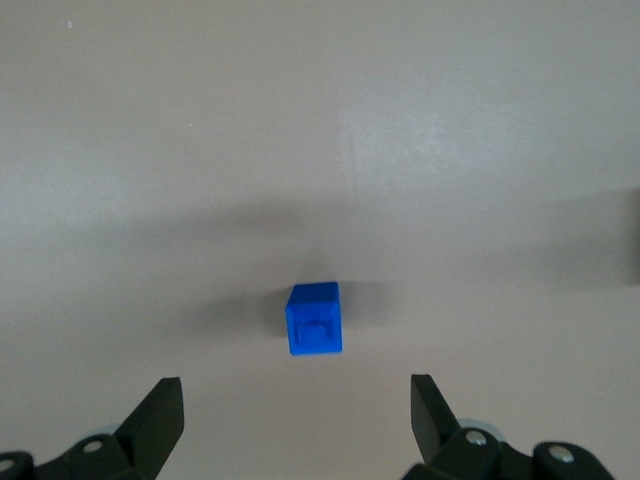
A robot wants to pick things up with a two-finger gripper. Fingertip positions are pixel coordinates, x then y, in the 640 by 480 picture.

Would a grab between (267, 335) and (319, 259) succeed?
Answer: No

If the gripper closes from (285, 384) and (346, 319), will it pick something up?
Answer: No

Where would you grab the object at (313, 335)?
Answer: [[280, 320], [351, 314]]

